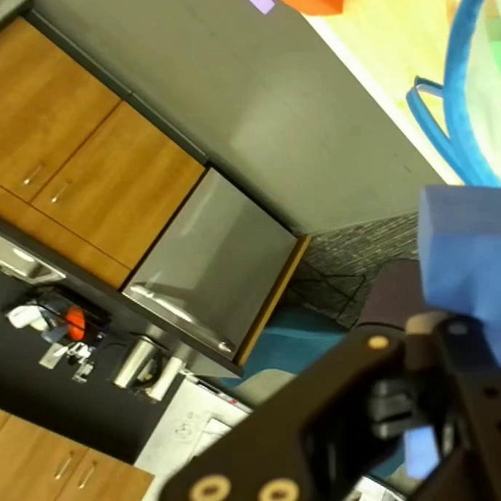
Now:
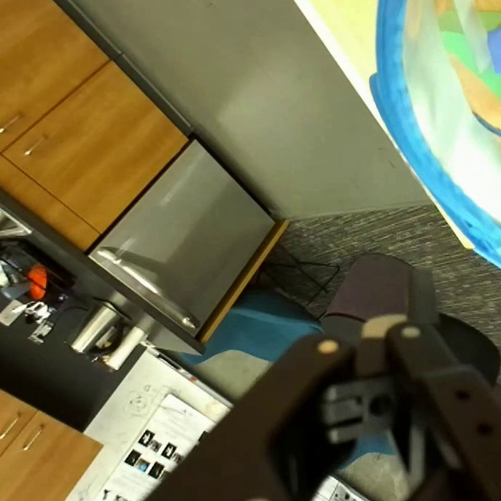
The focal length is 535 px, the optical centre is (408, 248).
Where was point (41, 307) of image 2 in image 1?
[82, 347]
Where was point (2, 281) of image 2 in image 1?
[42, 326]
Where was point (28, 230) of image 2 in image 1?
[62, 274]
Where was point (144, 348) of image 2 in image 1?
[183, 376]
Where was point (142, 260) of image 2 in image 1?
[172, 290]
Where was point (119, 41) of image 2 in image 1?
[129, 80]
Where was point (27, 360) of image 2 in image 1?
[72, 400]
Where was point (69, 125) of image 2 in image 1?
[90, 167]
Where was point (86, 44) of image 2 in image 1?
[97, 87]
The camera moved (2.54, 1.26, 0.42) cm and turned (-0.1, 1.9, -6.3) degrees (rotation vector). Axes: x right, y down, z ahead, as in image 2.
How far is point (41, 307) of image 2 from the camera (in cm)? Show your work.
Same point in image 1: (82, 347)
Lens distortion: small
Without the rotation = (82, 347) rotated by (0.1, -1.9, 6.3) degrees = (48, 310)
Disparity in x = 48 - 41 = 7 px, too small to triangulate
Depth: about 245.0 cm
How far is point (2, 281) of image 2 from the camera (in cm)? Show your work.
Same point in image 1: (42, 326)
Lens distortion: small
Without the rotation = (42, 326) rotated by (0.1, -1.9, 6.3) degrees = (9, 284)
Disparity in x = 9 - 2 = 7 px, too small to triangulate
Depth: about 233.9 cm
